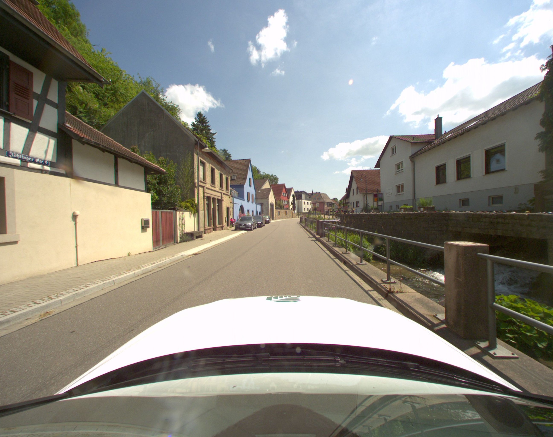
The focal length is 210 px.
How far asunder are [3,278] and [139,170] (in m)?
5.87

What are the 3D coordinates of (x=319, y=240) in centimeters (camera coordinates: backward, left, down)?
(-1227, -235, 138)

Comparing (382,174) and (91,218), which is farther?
(382,174)

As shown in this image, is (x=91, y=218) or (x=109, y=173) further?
(x=109, y=173)

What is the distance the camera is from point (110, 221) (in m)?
7.21

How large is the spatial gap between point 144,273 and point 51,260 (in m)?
2.10

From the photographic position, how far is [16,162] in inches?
186

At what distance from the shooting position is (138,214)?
28.5 feet

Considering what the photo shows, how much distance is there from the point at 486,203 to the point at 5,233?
75.5 ft

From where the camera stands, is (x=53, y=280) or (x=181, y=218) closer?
(x=53, y=280)

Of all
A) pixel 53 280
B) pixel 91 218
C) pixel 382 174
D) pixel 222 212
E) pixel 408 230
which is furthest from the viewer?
pixel 382 174

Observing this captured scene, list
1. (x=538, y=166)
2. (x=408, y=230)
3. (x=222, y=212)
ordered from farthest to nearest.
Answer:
(x=222, y=212) → (x=538, y=166) → (x=408, y=230)

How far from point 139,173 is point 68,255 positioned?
4.54 m

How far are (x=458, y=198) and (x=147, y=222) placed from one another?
73.0 feet

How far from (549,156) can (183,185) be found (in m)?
21.3

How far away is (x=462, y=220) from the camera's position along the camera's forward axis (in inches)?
299

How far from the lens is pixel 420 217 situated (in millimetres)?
8963

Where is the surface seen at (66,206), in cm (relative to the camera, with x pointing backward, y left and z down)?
(-565, 586, -29)

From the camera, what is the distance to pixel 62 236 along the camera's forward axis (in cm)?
553

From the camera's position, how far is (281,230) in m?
20.7

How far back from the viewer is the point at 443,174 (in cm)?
2303

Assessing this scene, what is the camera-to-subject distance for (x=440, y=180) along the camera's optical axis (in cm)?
2309

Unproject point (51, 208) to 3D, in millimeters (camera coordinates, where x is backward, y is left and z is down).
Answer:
(-5304, 5854, -232)
